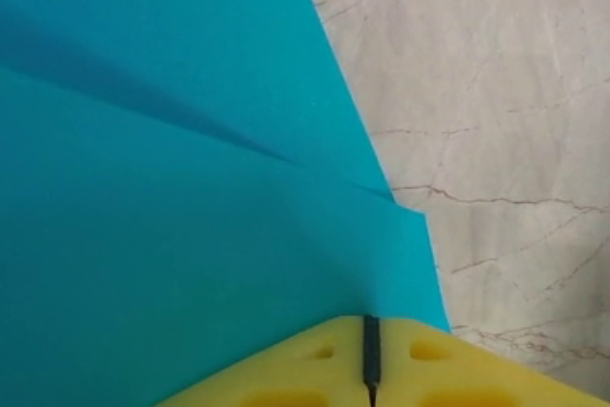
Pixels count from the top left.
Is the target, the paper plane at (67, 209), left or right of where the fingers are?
Should be left.

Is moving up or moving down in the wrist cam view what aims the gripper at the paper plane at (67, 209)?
Should be up.

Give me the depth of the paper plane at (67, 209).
6.4 centimeters from the camera.

